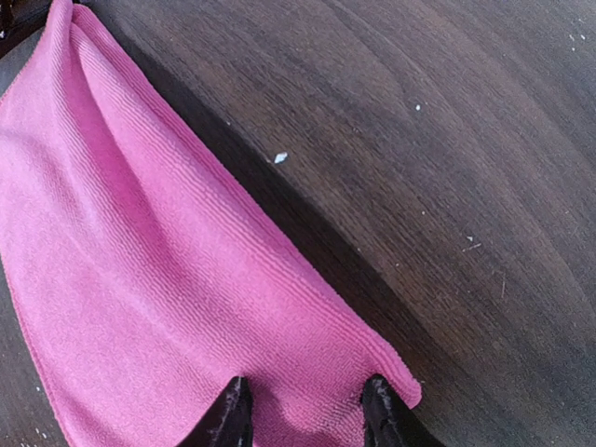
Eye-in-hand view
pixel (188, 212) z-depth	10.2 cm
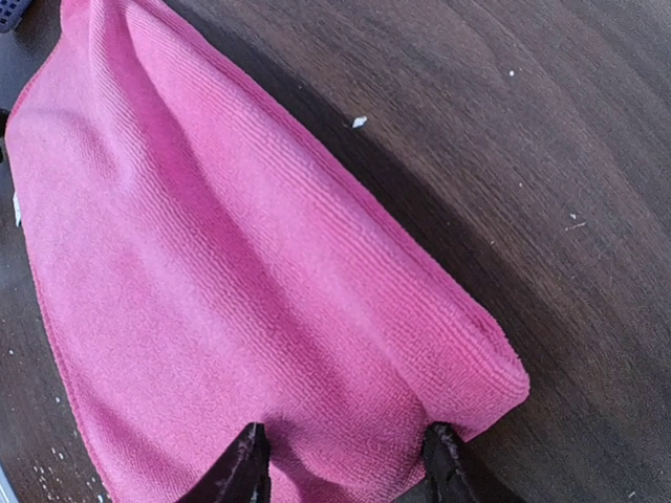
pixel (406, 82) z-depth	10.7 cm
